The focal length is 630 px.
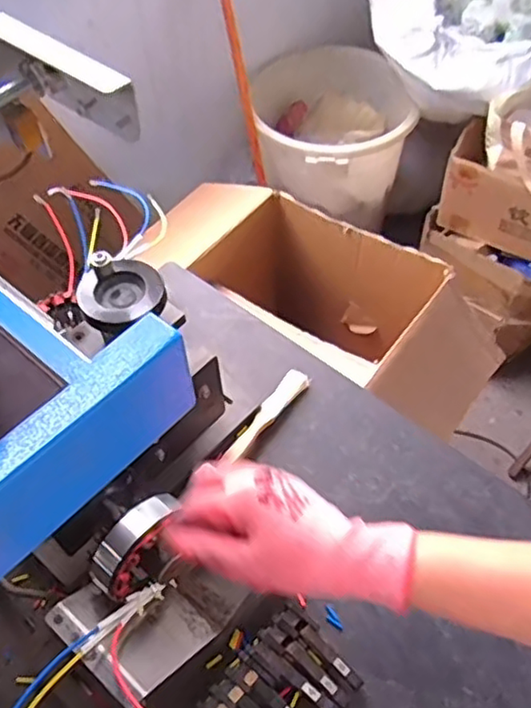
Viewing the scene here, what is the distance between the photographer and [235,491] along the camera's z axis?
0.385 meters

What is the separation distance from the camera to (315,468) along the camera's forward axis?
60.7 centimetres

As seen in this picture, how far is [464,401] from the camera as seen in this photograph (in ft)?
3.788

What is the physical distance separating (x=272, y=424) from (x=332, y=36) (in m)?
1.432

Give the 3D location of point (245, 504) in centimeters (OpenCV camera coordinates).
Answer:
(-1.2, 9.2, 37.7)

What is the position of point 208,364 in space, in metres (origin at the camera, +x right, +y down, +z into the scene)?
(-0.048, 0.010, 0.539)

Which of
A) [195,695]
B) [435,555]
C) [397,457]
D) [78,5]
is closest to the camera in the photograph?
[435,555]

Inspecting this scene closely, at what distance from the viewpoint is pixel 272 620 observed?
19.33 inches

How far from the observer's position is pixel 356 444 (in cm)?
62.6

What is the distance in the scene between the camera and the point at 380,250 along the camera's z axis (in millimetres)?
1207

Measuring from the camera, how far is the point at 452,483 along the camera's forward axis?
0.590 m

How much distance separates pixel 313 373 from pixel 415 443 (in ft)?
0.428

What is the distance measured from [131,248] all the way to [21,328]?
50.0 cm

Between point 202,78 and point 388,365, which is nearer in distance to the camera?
point 388,365

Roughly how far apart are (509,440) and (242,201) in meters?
0.814

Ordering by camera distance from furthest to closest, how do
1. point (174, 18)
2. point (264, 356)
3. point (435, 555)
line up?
point (174, 18) > point (264, 356) > point (435, 555)

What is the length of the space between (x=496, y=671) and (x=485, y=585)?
0.206 meters

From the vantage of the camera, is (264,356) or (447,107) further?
(447,107)

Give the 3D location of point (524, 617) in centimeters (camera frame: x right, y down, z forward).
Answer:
(14.7, 15.0, 34.5)

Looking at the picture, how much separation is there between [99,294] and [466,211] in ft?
3.762

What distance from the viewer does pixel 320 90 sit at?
1635 mm

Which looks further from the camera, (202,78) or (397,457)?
(202,78)

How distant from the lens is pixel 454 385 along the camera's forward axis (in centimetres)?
113.2
